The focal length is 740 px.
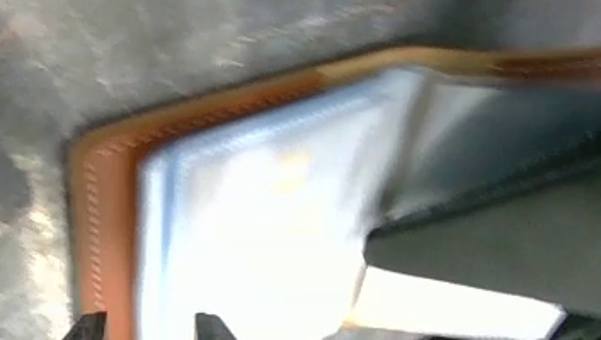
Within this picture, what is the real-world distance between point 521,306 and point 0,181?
179 mm

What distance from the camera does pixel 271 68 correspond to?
0.519ft

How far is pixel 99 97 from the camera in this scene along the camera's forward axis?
5.30 inches

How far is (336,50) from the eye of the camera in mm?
167

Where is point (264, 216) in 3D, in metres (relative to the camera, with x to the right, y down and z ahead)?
(-0.009, 0.011, 0.174)

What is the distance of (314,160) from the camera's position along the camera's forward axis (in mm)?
173

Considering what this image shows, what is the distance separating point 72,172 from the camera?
0.463 ft

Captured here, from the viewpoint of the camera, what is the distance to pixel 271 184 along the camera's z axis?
0.168 m

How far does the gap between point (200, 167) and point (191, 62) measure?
0.022 metres

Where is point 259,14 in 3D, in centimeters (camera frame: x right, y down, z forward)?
(-0.9, -3.0, 14.7)

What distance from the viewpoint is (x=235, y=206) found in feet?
0.543

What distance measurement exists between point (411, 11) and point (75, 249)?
0.298 feet

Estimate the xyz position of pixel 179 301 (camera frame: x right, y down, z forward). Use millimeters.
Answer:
(-29, 32, 175)

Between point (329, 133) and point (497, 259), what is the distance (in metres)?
0.058

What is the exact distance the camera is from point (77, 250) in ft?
0.507

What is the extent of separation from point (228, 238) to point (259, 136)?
0.028 meters

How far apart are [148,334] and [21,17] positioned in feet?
0.293

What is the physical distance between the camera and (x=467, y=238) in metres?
0.194
